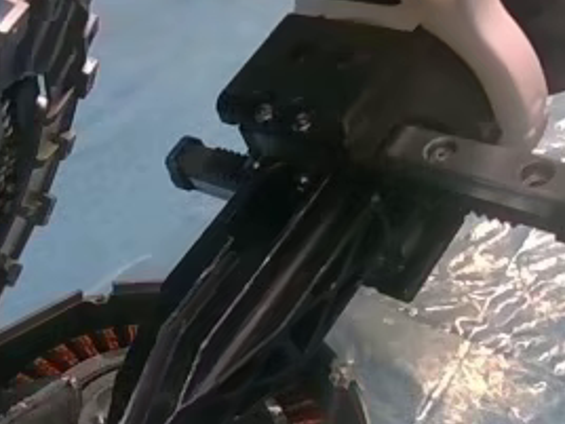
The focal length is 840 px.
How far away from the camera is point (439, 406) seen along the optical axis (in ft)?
0.773

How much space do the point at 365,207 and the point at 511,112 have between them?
3.9cm

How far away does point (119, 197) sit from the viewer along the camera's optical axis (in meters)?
0.300

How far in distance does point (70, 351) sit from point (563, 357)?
15.6 cm

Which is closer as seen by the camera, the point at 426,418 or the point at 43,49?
the point at 43,49

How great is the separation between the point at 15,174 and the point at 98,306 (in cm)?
5.2

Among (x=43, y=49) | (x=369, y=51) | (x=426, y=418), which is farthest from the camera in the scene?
(x=426, y=418)

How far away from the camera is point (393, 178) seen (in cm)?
16.7

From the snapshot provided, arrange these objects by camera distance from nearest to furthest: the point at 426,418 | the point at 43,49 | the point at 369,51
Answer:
the point at 43,49 → the point at 369,51 → the point at 426,418

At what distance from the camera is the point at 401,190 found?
6.71 inches

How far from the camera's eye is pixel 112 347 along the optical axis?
0.195 meters

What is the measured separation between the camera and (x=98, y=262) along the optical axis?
268 mm

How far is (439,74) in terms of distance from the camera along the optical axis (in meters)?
0.174

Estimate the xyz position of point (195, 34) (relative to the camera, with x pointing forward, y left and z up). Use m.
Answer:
(0.429, 0.044, 0.087)

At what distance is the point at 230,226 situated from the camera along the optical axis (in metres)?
0.178

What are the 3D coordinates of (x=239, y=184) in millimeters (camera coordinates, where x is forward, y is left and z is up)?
(188, 10, 6)

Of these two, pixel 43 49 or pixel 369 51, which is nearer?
pixel 43 49

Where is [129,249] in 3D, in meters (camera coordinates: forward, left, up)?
(0.276, 0.051, -0.013)

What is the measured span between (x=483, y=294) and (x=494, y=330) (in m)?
0.018

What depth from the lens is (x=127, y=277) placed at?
0.865 feet

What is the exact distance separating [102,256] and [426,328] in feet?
0.353

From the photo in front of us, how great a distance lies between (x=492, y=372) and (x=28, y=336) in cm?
13.9
